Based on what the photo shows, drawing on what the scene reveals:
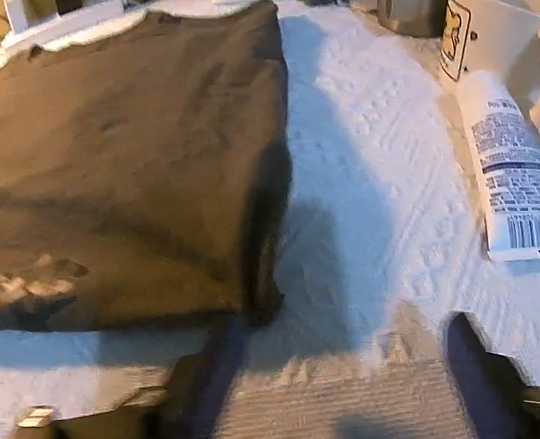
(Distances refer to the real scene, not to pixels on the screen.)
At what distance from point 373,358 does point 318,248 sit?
59 mm

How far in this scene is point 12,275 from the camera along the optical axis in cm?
18.9

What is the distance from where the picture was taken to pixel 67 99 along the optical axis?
321 millimetres

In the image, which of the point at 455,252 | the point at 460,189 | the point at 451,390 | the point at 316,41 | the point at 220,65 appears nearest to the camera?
the point at 451,390

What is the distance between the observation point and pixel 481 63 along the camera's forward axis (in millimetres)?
219

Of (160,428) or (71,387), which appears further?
(71,387)

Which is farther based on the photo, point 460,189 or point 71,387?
point 460,189

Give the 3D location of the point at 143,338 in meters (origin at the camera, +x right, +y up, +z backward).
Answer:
(-0.057, -0.052, -0.164)

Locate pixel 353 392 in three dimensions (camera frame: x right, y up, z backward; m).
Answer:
(0.029, -0.066, -0.137)

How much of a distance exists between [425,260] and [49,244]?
20.1 cm

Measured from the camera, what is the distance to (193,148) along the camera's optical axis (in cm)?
22.2

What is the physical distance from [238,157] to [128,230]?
0.067m

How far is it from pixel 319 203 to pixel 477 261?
85 millimetres

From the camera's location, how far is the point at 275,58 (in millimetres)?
292

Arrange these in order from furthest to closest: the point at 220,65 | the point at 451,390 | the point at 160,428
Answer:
the point at 220,65, the point at 451,390, the point at 160,428

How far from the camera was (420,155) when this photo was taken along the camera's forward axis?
0.218 m

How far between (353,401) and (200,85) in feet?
0.745

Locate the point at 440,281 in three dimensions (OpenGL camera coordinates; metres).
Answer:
(0.075, -0.028, -0.162)

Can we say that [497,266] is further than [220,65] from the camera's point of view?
No

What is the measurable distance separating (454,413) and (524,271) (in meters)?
0.079

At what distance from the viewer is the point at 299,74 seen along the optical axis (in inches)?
11.62

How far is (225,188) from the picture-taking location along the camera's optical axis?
18.7cm

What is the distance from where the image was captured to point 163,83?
0.950 feet
